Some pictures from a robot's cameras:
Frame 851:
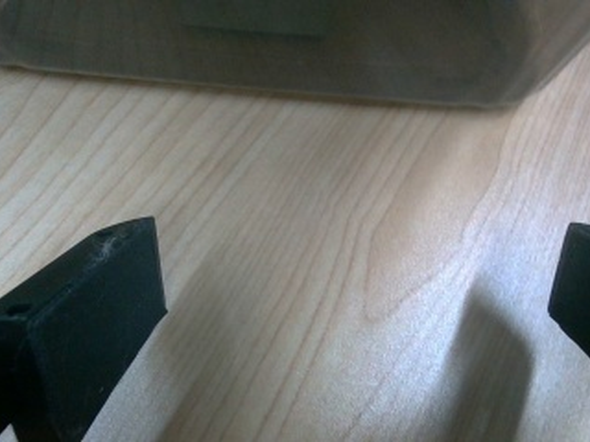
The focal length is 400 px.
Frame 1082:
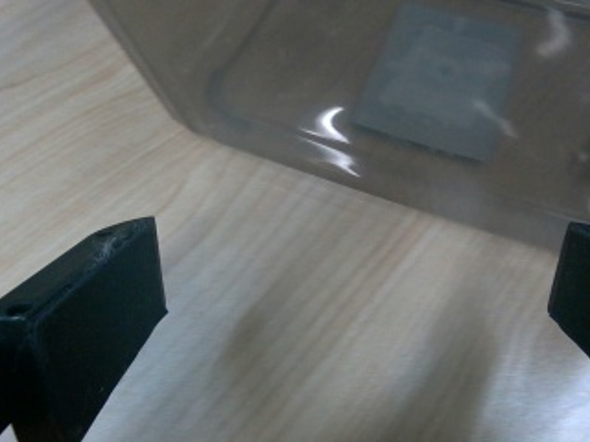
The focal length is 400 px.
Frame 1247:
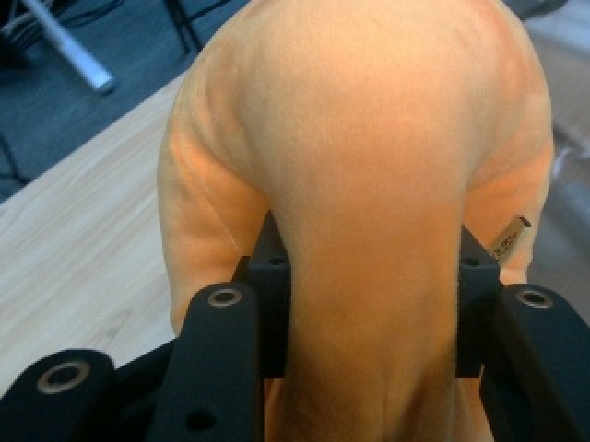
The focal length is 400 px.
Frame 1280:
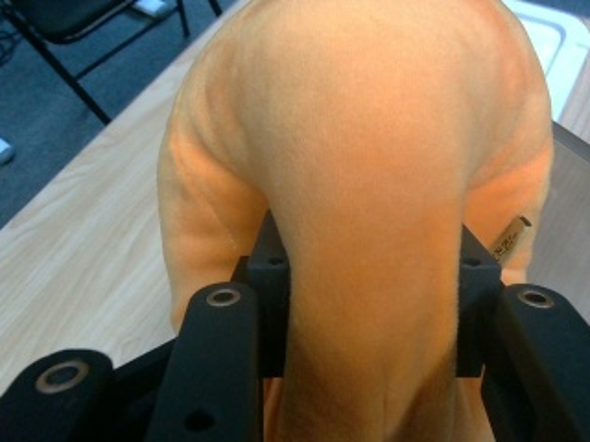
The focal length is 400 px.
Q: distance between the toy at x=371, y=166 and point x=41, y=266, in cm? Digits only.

38.7

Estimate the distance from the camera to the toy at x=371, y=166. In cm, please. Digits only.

6.8

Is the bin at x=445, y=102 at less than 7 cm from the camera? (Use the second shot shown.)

no

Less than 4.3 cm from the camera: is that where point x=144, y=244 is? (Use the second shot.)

no

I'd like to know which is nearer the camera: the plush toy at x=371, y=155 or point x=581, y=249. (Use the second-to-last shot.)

plush toy at x=371, y=155

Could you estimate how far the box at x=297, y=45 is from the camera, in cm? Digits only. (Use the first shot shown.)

11.6

